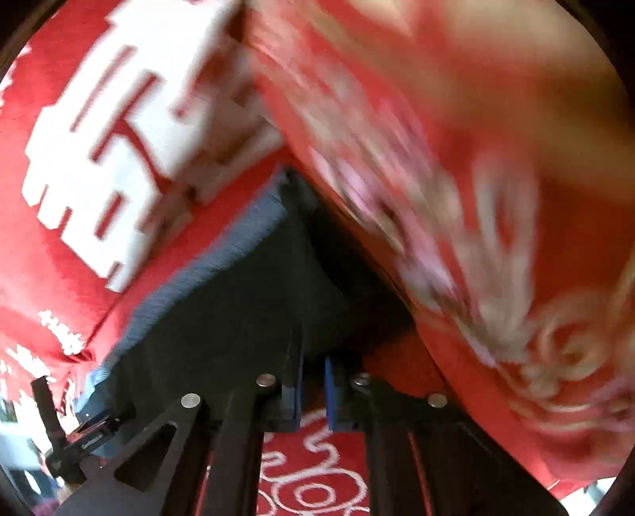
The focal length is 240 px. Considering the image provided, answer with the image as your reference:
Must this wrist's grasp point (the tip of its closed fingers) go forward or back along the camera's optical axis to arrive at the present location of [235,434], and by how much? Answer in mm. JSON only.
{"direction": "back", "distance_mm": 77}

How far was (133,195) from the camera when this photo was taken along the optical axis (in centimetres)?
19.9

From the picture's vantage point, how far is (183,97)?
15.5 centimetres

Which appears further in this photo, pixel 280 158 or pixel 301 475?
pixel 280 158

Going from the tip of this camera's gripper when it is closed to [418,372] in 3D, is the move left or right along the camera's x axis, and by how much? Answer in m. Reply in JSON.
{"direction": "right", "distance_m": 0.066}

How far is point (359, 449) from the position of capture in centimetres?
13.4

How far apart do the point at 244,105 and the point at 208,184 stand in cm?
10.6

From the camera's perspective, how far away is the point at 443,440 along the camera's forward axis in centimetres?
4.8

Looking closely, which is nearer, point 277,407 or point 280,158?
point 277,407

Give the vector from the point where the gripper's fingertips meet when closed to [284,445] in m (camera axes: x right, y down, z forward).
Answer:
(-0.024, 0.101, 0.021)

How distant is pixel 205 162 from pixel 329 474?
297mm

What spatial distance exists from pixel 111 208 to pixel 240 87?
7.56 inches

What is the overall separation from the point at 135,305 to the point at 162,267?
8.9 centimetres

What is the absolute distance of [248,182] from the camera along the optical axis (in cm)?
24.4

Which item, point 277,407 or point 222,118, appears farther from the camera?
point 222,118

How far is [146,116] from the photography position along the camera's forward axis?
157 millimetres

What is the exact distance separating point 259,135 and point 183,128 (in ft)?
0.330

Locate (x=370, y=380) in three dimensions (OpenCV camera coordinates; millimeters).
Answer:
(20, 40, 78)

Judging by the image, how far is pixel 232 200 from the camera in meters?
0.244

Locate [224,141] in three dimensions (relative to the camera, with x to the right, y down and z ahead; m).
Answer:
(-0.098, -0.138, 0.230)

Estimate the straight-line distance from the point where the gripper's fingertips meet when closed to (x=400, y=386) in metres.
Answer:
0.068

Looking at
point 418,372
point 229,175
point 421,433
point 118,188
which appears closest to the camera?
point 421,433

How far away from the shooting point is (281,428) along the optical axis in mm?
65

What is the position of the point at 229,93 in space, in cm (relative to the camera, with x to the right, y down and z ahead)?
(-8.3, -17.0, 18.5)

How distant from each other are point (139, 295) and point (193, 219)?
14.0 cm

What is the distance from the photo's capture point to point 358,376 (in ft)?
0.263

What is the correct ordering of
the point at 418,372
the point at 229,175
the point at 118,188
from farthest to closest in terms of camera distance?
1. the point at 229,175
2. the point at 118,188
3. the point at 418,372
